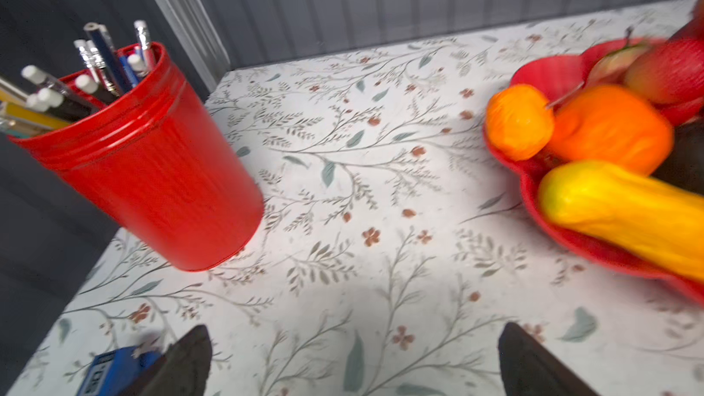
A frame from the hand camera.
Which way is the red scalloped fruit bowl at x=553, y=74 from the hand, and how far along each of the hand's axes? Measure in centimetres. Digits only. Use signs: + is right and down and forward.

(19.4, -4.4, 22.5)

